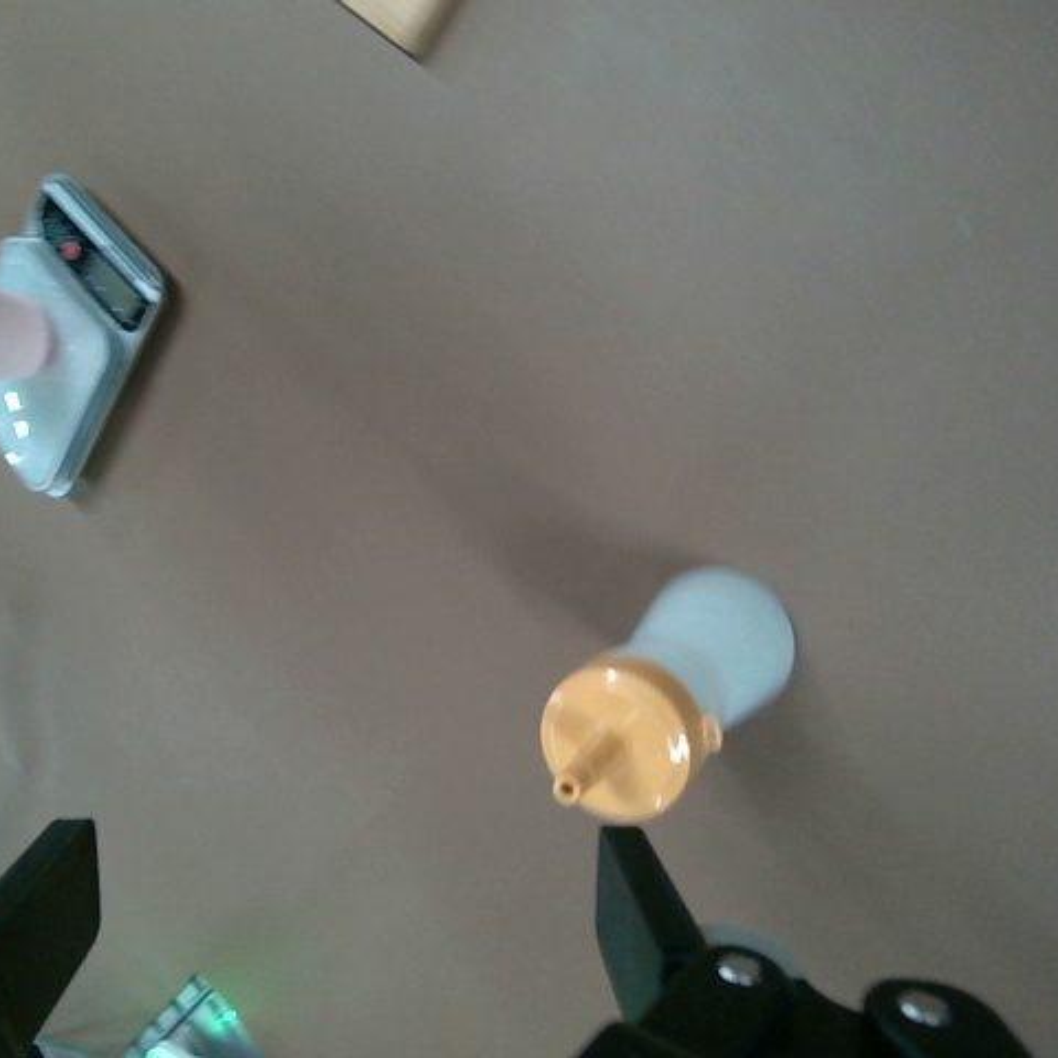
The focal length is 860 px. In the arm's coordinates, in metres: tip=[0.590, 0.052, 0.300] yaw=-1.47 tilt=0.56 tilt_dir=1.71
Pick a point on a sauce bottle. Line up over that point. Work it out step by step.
Sauce bottle: at (679, 708)
Going straight down, the gripper lands at: (694, 589)
Offset right in the picture: about 0.024 m
Offset up in the picture: about -0.015 m
Picture right, in the arm's axes = (cos(yaw), sin(yaw)) = (cos(-1.47), sin(-1.47)) = (0.101, -0.995)
Picture up, in the arm's axes = (-sin(yaw), cos(yaw)) = (0.995, 0.101)
Move = offset right * picture right + offset up * picture up = 0.024 * (0.101, -0.995) + (-0.015) * (0.995, 0.101) = (-0.013, -0.025) m
New position = tip + move = (0.590, 0.052) + (-0.013, -0.025) = (0.577, 0.027) m
Length of the move = sqrt((-0.013)^2 + (-0.025)^2) = 0.028 m
Lined up already (within 0.02 m)? 0.028 >= 0.02, so no
